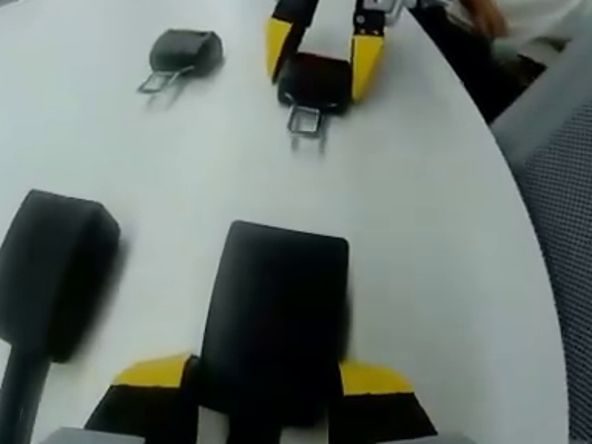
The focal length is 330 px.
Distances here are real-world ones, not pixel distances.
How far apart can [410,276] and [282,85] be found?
14.2 cm

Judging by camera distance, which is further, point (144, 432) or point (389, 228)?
point (389, 228)

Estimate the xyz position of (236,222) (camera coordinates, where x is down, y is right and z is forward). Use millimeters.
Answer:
(0, -25, 137)

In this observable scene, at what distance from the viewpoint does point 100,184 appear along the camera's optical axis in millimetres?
158

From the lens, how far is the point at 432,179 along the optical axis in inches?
7.65

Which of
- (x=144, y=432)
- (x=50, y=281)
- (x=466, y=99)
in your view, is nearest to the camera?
(x=144, y=432)

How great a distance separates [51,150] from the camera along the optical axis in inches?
6.55

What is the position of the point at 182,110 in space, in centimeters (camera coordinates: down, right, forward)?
(-7.5, -7.4, 20.0)

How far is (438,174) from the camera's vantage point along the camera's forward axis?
0.198 metres

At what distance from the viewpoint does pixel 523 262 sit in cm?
17.0

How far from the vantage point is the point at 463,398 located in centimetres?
12.2

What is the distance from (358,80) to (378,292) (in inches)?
5.62

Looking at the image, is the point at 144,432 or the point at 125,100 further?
the point at 125,100

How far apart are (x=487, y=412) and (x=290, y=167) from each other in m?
0.169

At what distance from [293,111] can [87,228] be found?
0.477ft

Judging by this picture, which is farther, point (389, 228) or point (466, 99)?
point (466, 99)

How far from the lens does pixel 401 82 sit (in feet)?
0.848

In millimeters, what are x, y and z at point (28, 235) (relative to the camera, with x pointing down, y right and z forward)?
(7, -114, 106)

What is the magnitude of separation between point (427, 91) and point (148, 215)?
0.246m

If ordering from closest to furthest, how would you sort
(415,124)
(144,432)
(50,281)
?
(144,432), (50,281), (415,124)

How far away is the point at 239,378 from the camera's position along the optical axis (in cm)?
10.3

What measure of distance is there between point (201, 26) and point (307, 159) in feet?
0.709

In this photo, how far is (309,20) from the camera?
0.222 metres
